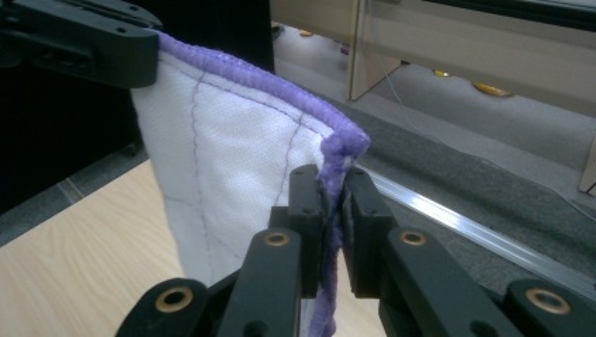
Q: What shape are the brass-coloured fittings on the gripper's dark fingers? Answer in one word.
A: Round
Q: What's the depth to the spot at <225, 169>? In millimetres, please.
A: Maybe 134 millimetres.
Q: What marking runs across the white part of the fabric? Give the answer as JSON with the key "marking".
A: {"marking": "lines of dark stitching"}
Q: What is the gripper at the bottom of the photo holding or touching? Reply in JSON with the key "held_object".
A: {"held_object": "white cloth with a purple edge"}
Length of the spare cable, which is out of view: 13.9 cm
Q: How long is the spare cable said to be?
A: The spare cable is said to be 13.9 cm long.
